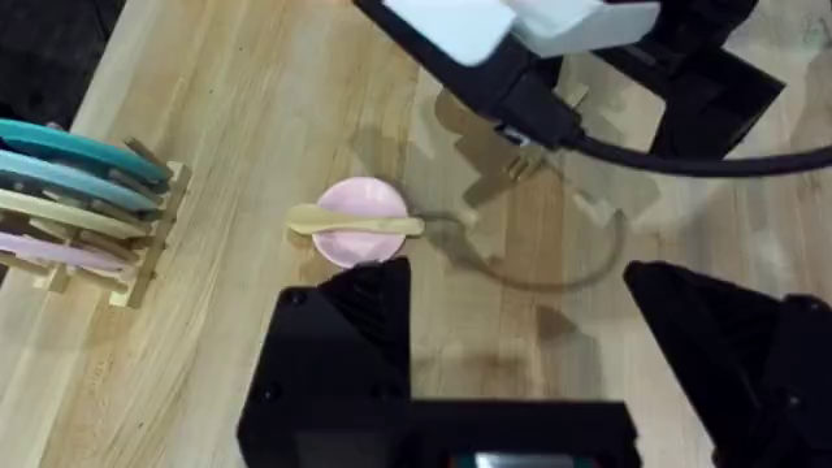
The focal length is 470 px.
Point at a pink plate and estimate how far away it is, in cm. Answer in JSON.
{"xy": [362, 195], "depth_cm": 39.4}
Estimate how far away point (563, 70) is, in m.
0.44
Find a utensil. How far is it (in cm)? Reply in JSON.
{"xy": [310, 220], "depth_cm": 37.7}
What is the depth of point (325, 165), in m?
0.41
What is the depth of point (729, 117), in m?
0.24
